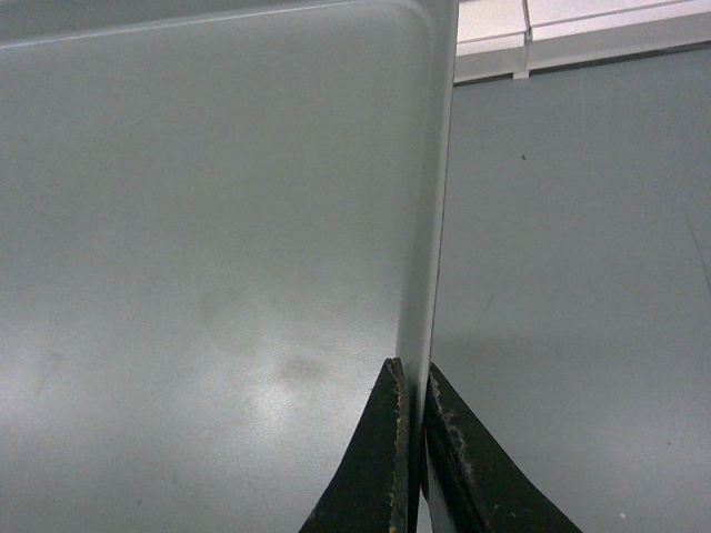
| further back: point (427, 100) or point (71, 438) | Point (427, 100). |
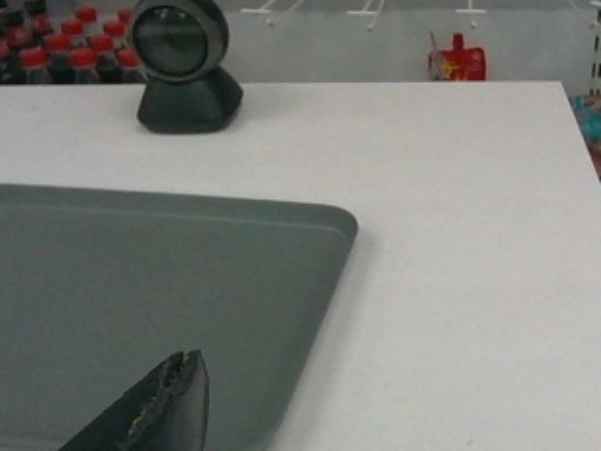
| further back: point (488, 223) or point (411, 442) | Point (488, 223). |
